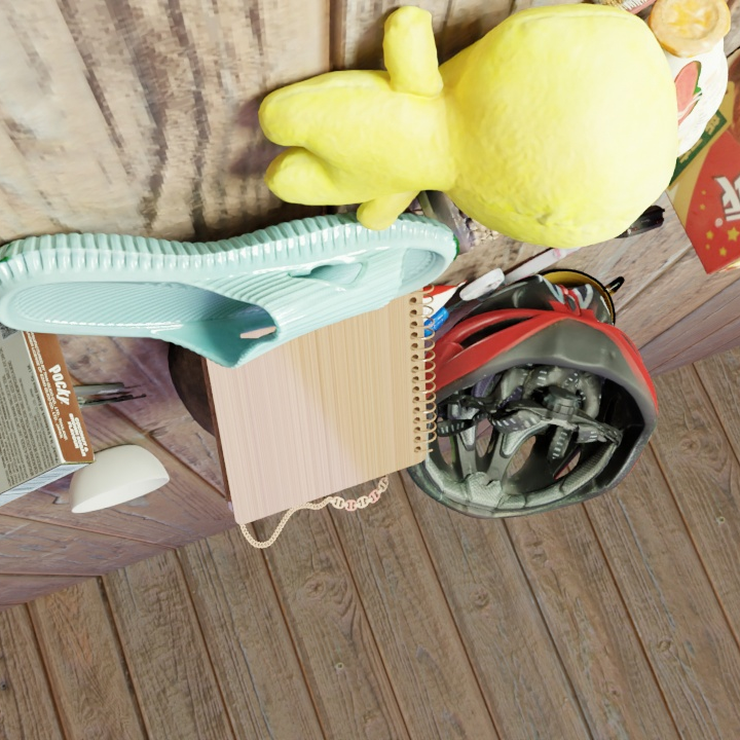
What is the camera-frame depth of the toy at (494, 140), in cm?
44.2
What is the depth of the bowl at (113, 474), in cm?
106.5
